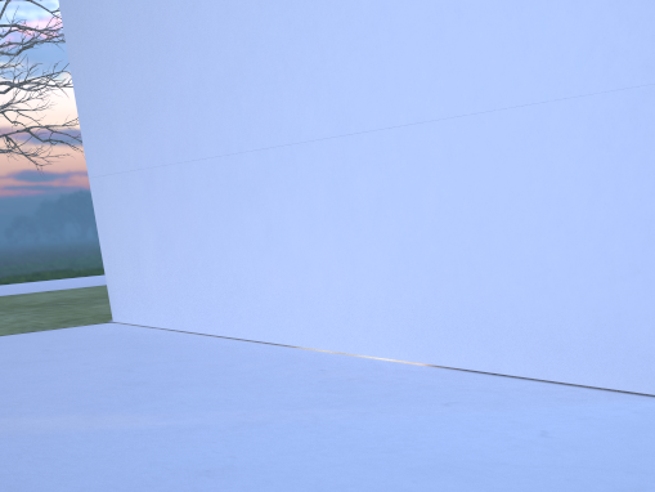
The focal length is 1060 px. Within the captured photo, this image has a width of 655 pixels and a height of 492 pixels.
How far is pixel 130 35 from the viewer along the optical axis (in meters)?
10.2

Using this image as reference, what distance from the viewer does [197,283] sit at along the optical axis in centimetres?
967

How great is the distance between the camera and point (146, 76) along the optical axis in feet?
32.8

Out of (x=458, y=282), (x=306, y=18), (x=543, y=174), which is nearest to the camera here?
(x=543, y=174)

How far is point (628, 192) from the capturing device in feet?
17.4

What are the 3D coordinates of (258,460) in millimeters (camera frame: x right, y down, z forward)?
(-306, 870, 4505)

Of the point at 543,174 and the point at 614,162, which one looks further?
the point at 543,174

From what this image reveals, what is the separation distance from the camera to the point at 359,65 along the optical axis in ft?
23.6

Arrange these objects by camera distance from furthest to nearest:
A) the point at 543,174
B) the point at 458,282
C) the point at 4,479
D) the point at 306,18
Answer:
the point at 306,18 → the point at 458,282 → the point at 543,174 → the point at 4,479

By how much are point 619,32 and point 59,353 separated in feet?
18.1

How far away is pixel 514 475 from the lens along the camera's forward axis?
12.7ft

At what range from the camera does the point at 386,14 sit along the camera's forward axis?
6.91 metres

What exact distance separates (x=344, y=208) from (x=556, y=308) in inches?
83.6

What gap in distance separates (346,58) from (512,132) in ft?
5.40

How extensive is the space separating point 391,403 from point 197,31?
434 centimetres

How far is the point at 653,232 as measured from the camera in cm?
516

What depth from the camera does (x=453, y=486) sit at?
149 inches

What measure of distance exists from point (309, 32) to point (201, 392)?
8.22ft

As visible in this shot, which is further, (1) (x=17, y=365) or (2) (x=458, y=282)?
(1) (x=17, y=365)

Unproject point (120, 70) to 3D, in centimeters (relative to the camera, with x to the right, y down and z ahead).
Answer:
(-177, -140, 1048)

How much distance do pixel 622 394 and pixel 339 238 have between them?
278 cm

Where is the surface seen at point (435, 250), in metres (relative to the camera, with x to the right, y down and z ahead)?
(0.64, 0.03, 6.65)

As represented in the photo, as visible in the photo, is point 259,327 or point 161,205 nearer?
point 259,327
